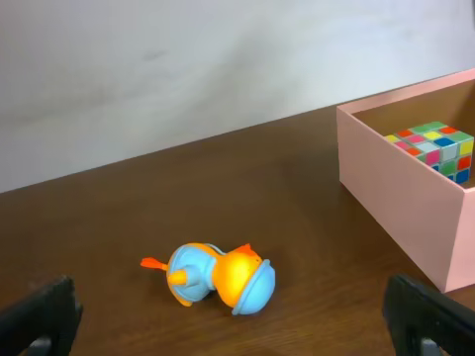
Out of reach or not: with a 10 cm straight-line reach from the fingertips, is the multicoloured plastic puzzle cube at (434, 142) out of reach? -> Yes
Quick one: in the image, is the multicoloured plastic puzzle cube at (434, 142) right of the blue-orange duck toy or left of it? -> Right
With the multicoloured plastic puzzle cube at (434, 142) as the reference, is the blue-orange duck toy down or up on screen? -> Down
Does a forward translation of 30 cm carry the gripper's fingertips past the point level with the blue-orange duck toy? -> Yes
